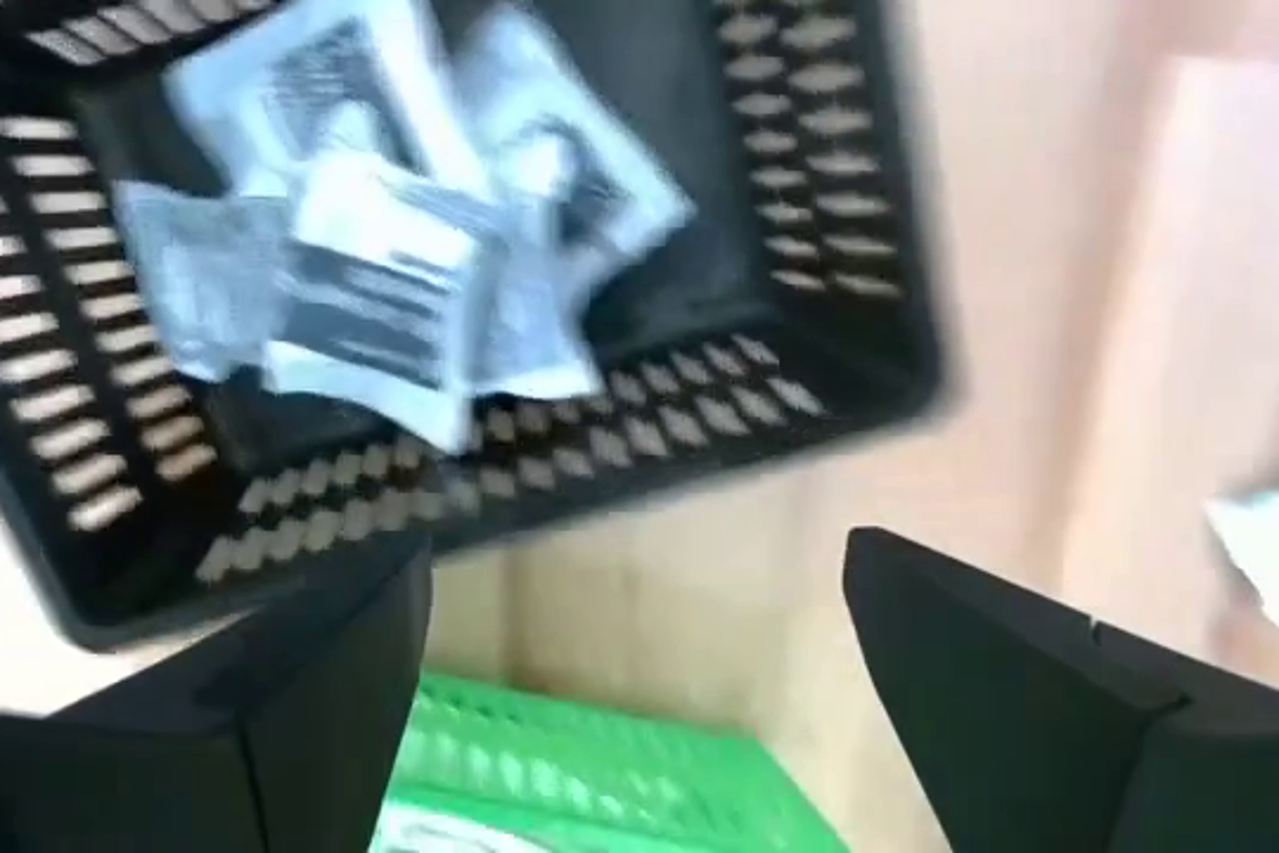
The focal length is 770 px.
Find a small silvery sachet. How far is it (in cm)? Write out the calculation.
Pixel: (204, 240)
Endpoints: (200, 200), (200, 377)
Size in pixels = 377 - 200 = 177 px
Actual size ≈ 3.6 cm
Depth = focal length · actual size / size in pixels = 770 · 3.6 / 177 = 15.7 cm
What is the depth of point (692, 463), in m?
0.130
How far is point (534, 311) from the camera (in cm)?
14.8
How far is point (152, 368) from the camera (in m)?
0.156
